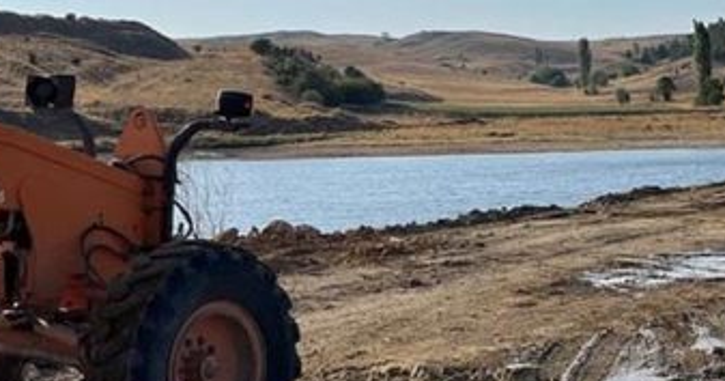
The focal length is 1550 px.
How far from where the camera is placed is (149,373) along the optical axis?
6130mm

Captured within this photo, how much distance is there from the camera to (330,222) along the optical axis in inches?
1018

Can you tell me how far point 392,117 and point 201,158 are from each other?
25574 millimetres

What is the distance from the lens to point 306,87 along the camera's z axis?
245 ft

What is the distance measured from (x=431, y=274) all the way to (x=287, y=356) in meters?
9.02

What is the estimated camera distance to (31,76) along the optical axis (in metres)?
7.11

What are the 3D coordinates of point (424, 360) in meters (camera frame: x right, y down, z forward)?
(0.43, 1.18, 10.77)

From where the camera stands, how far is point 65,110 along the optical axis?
7096mm

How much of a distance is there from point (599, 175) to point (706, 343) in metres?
27.5

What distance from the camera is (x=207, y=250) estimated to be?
652cm

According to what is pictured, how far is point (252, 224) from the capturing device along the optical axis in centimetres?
2648

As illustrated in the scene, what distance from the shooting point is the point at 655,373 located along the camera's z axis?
10.3 m

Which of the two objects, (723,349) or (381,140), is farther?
(381,140)

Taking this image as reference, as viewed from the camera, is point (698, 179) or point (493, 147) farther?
point (493, 147)

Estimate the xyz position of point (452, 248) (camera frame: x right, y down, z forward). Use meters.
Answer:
(1.08, 0.69, 18.43)

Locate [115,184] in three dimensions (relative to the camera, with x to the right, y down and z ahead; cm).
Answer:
(-112, -3, 712)

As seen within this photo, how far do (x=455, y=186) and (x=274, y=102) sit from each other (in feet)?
109

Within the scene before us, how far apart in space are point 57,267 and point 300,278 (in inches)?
353

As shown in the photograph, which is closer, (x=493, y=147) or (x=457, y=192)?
(x=457, y=192)

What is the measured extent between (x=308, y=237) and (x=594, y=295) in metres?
6.20

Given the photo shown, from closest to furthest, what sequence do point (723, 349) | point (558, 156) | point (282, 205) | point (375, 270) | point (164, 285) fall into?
point (164, 285) → point (723, 349) → point (375, 270) → point (282, 205) → point (558, 156)

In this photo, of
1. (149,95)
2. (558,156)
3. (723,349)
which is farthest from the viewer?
(149,95)

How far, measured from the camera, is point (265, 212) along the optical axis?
1139 inches
